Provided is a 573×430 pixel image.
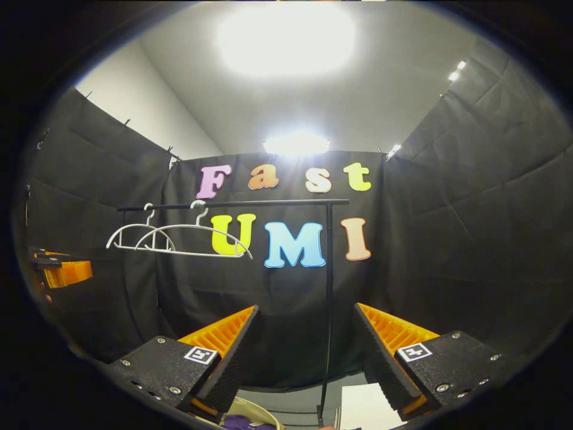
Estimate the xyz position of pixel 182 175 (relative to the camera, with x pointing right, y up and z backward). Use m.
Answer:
(-0.819, 0.347, -1.319)

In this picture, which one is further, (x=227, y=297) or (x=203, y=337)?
(x=227, y=297)

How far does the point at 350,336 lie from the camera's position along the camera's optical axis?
77.6cm

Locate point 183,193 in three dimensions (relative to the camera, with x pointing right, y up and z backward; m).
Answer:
(-0.755, 0.177, -1.247)

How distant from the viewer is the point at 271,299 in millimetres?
909

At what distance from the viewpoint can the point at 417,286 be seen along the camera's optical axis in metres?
0.645

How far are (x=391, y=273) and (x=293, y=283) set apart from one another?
52.3 cm

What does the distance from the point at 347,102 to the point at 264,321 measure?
8.938 feet

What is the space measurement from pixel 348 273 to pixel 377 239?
261 mm

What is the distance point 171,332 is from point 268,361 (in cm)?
66.4

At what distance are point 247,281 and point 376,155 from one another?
4.061 feet

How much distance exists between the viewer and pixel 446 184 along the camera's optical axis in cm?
54.7

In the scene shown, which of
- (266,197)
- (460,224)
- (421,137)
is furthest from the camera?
(266,197)

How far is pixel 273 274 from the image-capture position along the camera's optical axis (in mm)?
961

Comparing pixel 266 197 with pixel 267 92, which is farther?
pixel 267 92

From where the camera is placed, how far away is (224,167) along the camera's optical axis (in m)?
1.284

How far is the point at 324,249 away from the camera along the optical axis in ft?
3.160

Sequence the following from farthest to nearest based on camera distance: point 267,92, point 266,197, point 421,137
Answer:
point 267,92 → point 266,197 → point 421,137

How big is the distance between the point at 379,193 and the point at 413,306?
0.754 meters

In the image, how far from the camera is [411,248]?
75.8 centimetres

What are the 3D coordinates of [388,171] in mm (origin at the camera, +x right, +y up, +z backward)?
(651, 330, -1084)

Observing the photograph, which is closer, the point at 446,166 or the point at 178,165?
the point at 446,166

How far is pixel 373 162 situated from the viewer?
115.3cm
